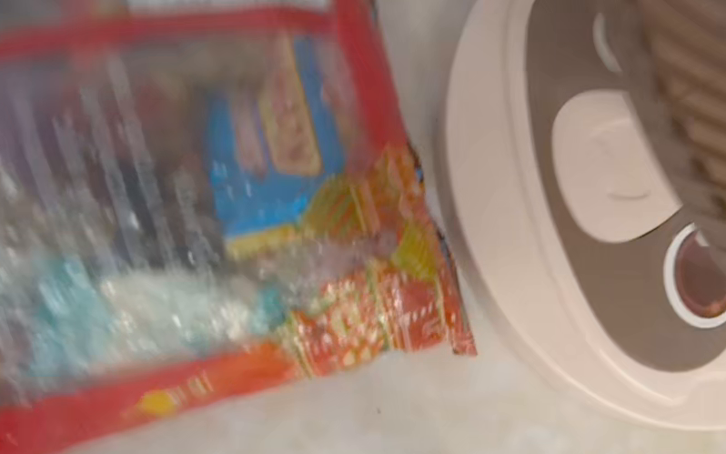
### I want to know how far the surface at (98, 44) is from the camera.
Depth: 20.8 centimeters.

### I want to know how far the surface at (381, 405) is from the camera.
Depth: 22.1 centimeters.

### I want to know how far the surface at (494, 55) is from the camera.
Depth: 23.0 centimeters.

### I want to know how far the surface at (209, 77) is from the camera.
Depth: 21.1 centimeters.

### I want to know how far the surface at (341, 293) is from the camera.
Depth: 20.1 centimeters.

